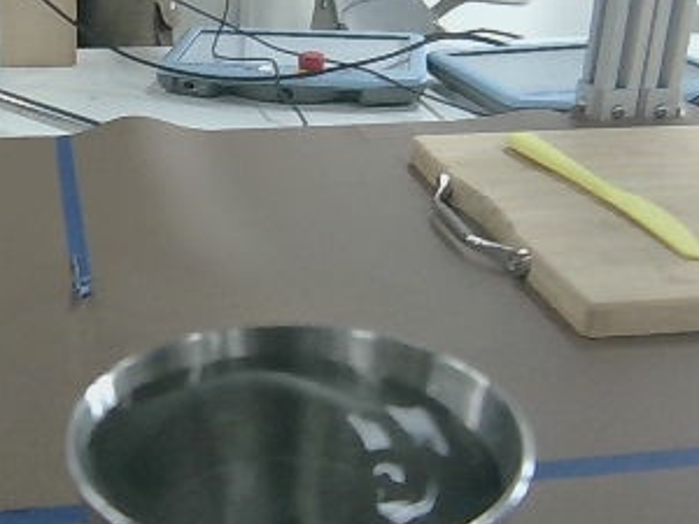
In this image, the depth of point x=15, y=185 is roughly 0.704 m.
A string stretched from point x=590, y=455 to point x=404, y=217 would measure 0.258 m.
When point x=80, y=87 and point x=343, y=145 are compared by camera distance, the farther is point x=80, y=87.
The camera is separated from point x=590, y=455 by 0.452 m.
Point x=637, y=57 has a depth from the camera of 0.798 m.
The camera sees point x=404, y=217 at a depth of 0.680 m.
The distance between the camera and point x=140, y=138 comes out to 0.809 m.
The distance of point x=637, y=57 from point x=343, y=145 is about 0.216 m.
